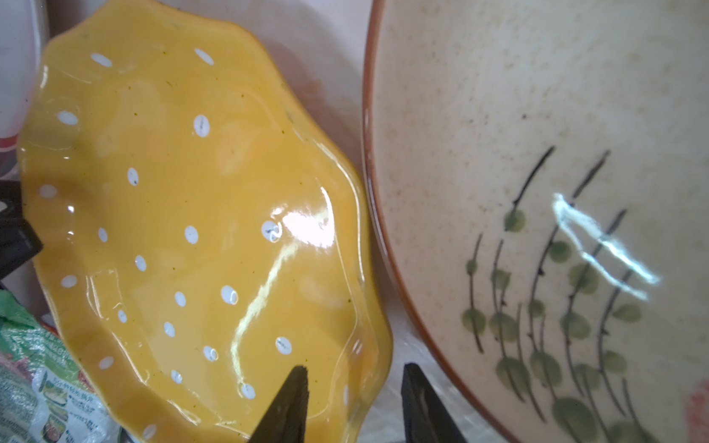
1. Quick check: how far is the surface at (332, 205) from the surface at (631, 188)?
Approximately 0.08 m.
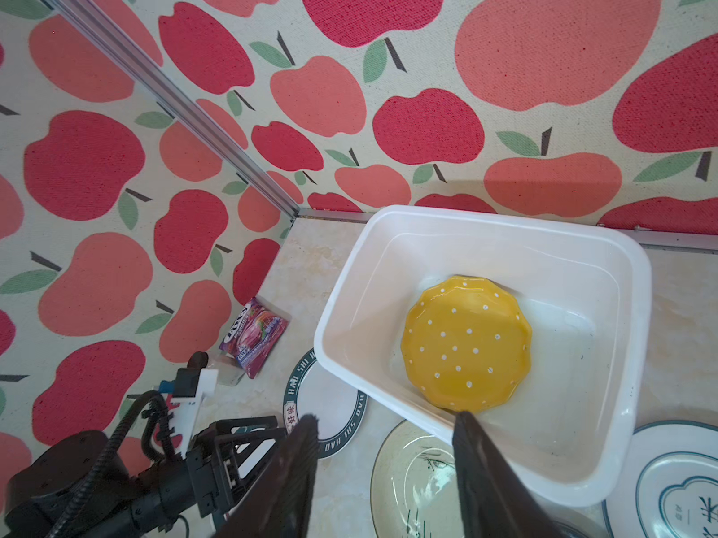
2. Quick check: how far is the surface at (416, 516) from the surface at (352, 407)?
Approximately 0.17 m.
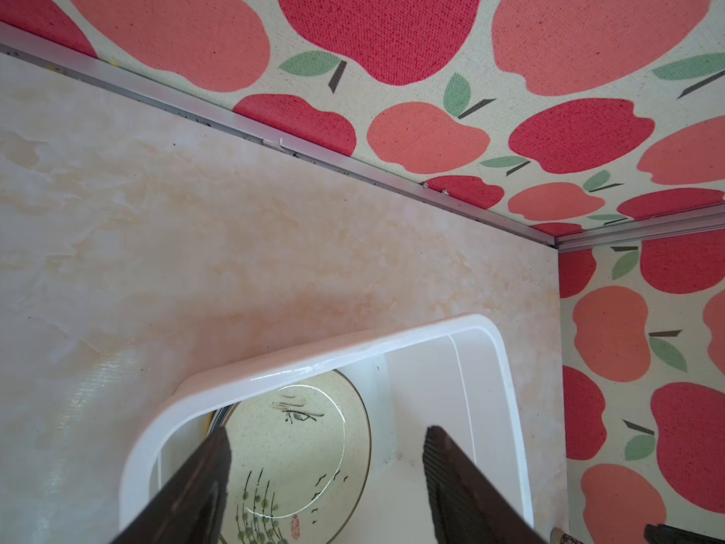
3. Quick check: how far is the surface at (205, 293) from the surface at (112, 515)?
Approximately 0.21 m.
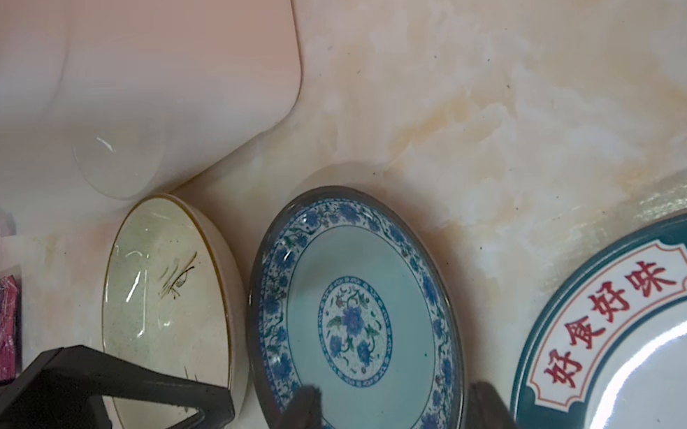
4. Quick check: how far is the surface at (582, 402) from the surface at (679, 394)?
Approximately 0.03 m.
